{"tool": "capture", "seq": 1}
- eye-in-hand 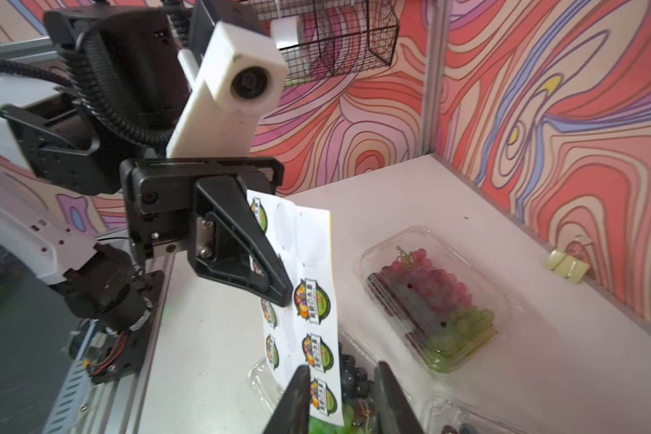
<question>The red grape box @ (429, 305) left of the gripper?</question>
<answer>no</answer>
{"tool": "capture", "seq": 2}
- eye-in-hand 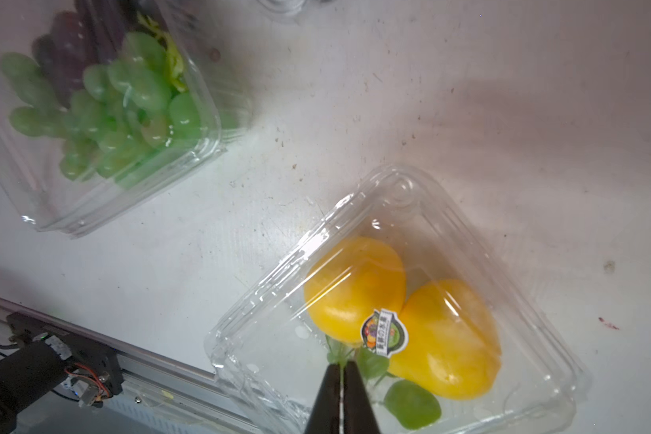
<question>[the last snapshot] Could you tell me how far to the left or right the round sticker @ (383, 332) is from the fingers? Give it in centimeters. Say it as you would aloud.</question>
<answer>right: two centimetres</answer>
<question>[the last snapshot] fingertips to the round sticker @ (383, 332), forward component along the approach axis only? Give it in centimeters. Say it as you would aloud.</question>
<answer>four centimetres</answer>
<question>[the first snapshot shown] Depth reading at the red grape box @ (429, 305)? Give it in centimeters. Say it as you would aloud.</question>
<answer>thirty-eight centimetres</answer>
